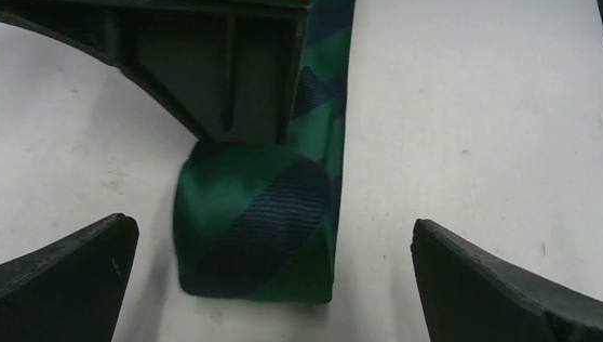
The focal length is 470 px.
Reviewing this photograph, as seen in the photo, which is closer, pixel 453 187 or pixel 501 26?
pixel 453 187

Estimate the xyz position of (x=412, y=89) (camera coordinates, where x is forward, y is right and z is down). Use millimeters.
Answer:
(257, 60, -44)

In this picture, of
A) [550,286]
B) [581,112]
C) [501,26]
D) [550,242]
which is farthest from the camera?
[501,26]

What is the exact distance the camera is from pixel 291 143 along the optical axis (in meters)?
0.221

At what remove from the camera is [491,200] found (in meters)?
0.226

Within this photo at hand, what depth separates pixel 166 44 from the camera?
0.511 feet

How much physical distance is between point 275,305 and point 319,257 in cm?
4.7

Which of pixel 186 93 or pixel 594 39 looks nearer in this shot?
pixel 186 93

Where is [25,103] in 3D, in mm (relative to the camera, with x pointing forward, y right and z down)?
(218, -132, -32)

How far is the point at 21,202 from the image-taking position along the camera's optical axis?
192mm

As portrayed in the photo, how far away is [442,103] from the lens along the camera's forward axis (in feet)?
0.834

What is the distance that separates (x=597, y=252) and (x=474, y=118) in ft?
0.282

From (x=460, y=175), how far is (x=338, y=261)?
0.258 feet

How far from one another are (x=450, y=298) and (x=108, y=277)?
91 millimetres

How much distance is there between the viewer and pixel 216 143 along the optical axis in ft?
0.553

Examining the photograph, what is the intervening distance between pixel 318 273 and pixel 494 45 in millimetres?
204

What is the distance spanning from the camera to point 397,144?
236 mm

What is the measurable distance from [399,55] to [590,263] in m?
0.143

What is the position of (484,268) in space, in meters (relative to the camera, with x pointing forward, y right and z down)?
(0.100, 0.039, 0.021)

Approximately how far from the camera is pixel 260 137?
0.588 feet

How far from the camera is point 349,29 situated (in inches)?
10.64

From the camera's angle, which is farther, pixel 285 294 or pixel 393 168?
pixel 393 168

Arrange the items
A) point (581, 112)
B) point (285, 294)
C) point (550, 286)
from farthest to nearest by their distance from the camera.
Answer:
point (581, 112) → point (285, 294) → point (550, 286)
